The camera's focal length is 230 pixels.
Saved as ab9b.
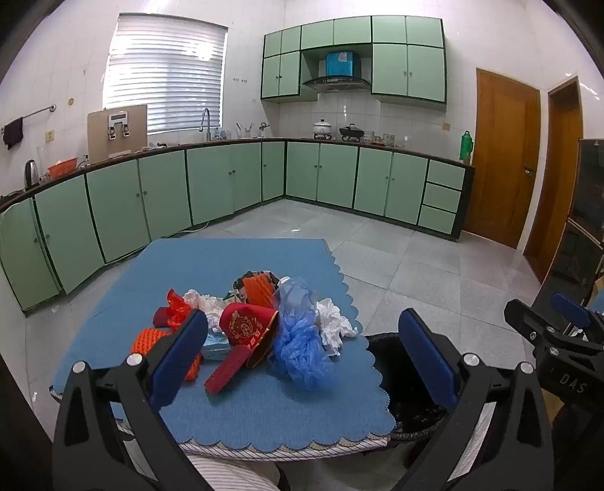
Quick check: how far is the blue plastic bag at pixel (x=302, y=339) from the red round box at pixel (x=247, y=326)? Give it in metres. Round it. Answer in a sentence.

The vector from the blue plastic bag at pixel (x=302, y=339) to the red round box at pixel (x=247, y=326) has a length of 0.1 m.

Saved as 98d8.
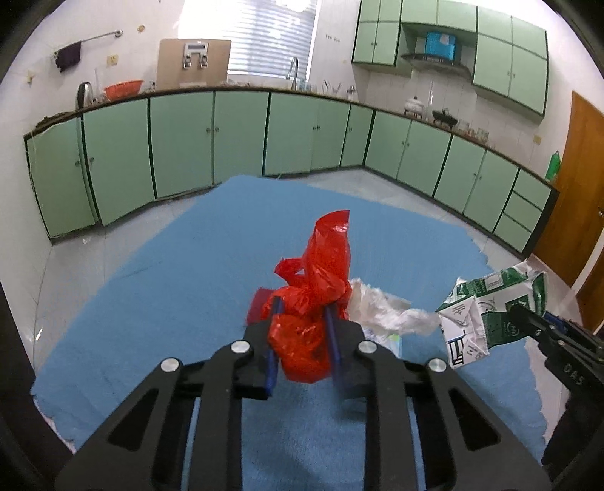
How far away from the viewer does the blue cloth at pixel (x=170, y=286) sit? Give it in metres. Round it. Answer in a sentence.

Seen from the camera, the blue cloth at pixel (x=170, y=286) lies at a depth of 0.2 m.

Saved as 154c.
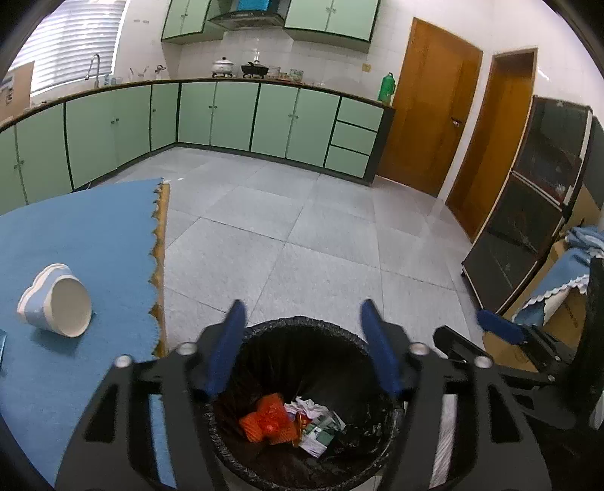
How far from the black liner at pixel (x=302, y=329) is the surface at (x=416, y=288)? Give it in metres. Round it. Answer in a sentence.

The Euclidean distance from the surface at (x=416, y=288) to the black liner at pixel (x=302, y=329) measures 0.8 m.

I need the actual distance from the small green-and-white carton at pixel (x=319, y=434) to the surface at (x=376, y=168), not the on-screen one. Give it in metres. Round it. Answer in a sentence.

A string stretched from the small green-and-white carton at pixel (x=319, y=434) to the surface at (x=376, y=168) would measure 2.0 m.

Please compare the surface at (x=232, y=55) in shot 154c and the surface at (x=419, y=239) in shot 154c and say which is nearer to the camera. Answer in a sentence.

Comparing the surface at (x=232, y=55) in shot 154c with the surface at (x=419, y=239) in shot 154c, the nearer to the camera is the surface at (x=419, y=239) in shot 154c.

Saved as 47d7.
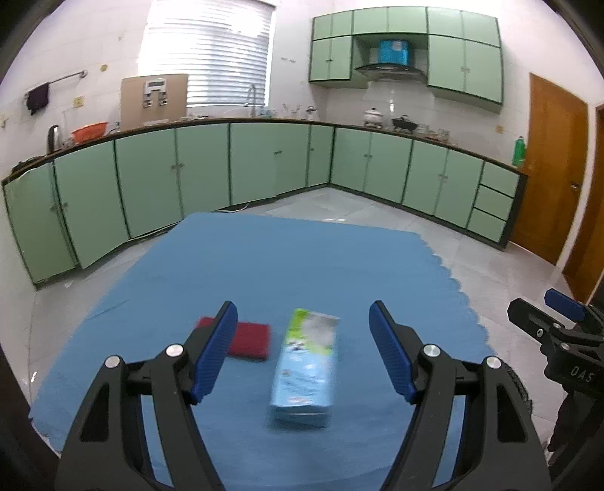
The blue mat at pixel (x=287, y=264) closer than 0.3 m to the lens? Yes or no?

No.

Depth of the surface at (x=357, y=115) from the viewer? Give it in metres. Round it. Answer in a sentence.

From the lens, the surface at (x=357, y=115) is about 2.7 m away.

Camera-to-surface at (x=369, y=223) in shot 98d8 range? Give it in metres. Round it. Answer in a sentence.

The surface at (x=369, y=223) in shot 98d8 lies at roughly 0.4 m from the camera.

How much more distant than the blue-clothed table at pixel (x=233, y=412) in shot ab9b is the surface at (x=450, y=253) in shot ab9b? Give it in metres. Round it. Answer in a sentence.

The depth of the surface at (x=450, y=253) in shot ab9b exceeds that of the blue-clothed table at pixel (x=233, y=412) in shot ab9b by 1.5 m.

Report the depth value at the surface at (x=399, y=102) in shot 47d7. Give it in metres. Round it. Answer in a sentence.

The camera's distance to the surface at (x=399, y=102) in shot 47d7 comes out to 2.3 m.

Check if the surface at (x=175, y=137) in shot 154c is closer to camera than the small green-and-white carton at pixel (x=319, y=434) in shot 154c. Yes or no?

No.

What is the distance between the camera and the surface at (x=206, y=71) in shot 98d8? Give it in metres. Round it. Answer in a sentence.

The camera's distance to the surface at (x=206, y=71) in shot 98d8 comes out to 1.2 m.

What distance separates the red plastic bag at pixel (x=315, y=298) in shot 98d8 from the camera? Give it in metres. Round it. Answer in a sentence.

The z-distance from the camera to the red plastic bag at pixel (x=315, y=298) in shot 98d8 is 0.1 m.

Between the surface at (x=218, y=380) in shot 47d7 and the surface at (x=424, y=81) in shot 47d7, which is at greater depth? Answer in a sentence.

As for the surface at (x=218, y=380) in shot 47d7 and the surface at (x=424, y=81) in shot 47d7, the farther away is the surface at (x=424, y=81) in shot 47d7.

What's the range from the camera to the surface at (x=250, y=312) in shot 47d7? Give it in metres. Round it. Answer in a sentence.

The z-distance from the camera to the surface at (x=250, y=312) in shot 47d7 is 0.3 m.

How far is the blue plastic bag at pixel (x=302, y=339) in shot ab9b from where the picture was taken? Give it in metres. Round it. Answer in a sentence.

The distance between the lens and the blue plastic bag at pixel (x=302, y=339) in shot ab9b is 0.3 m.

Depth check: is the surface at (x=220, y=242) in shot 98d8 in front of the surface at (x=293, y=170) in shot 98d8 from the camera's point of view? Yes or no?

Yes.

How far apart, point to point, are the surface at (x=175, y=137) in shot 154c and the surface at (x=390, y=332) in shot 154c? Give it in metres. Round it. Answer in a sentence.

distance from the surface at (x=175, y=137) in shot 154c to the surface at (x=390, y=332) in shot 154c is roughly 2.8 m

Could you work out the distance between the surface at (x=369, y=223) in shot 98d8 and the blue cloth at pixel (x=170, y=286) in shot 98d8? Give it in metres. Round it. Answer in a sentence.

In the real scene, the surface at (x=369, y=223) in shot 98d8 and the blue cloth at pixel (x=170, y=286) in shot 98d8 are separated by 0.3 m, point to point.

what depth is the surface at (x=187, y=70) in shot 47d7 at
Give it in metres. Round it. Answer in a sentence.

The depth of the surface at (x=187, y=70) in shot 47d7 is 1.4 m.

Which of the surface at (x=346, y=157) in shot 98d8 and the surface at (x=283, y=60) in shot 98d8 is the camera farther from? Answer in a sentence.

Of the surface at (x=346, y=157) in shot 98d8 and the surface at (x=283, y=60) in shot 98d8, the one sitting further away is the surface at (x=346, y=157) in shot 98d8.

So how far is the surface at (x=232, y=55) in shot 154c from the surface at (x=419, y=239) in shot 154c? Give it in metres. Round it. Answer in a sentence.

The surface at (x=419, y=239) in shot 154c lies at a distance from the surface at (x=232, y=55) in shot 154c of about 2.8 m.

